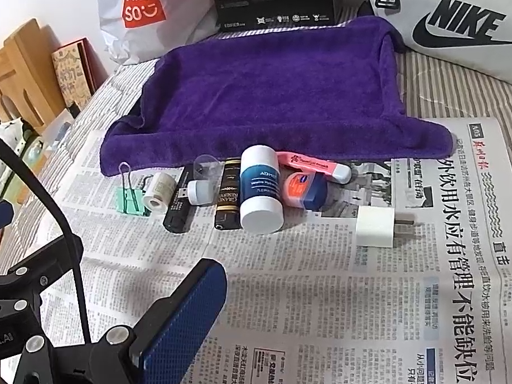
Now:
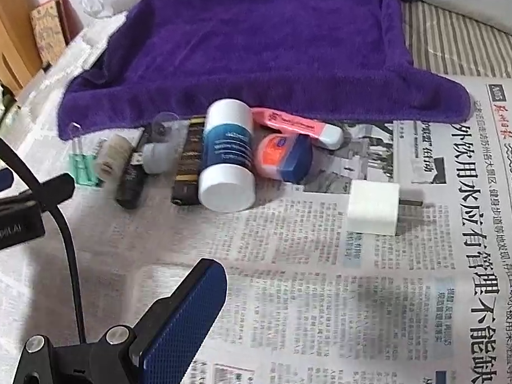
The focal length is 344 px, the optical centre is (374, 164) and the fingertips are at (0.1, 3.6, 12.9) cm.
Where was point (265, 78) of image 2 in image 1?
[285, 128]
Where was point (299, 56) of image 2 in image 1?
[311, 107]
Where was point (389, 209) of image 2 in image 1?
[388, 227]
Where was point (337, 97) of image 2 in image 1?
[344, 142]
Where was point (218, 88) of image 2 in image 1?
[248, 136]
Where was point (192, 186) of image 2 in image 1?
[231, 215]
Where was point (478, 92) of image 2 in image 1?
[460, 132]
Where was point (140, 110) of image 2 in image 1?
[179, 153]
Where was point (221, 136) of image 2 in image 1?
[255, 174]
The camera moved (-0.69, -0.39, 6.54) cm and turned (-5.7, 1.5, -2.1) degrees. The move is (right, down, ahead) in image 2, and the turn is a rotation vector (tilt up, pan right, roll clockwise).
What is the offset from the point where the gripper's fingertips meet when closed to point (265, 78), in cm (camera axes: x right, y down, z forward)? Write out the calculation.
Same point in image 1: (285, 128)
Lens distortion: too large to triangulate
Depth: about 23.9 cm
Right of the camera: about -8.0 cm
Down from the camera: about -6.4 cm
From the fingertips = (right, down, depth) - fingertips = (-8.0, -6.4, 23.9) - (0.1, 3.6, 12.9) = (-8.1, -10.0, 11.0) cm
Between the fingers? no
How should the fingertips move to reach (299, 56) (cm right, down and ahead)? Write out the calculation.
Same point in image 1: (311, 107)
Lens distortion: too large to triangulate
Depth: about 30.6 cm
Right of the camera: about -7.0 cm
Down from the camera: about -10.1 cm
From the fingertips = (right, down, depth) - fingertips = (-7.0, -10.1, 30.6) - (0.1, 3.6, 12.9) = (-7.1, -13.7, 17.7) cm
Between the fingers? no
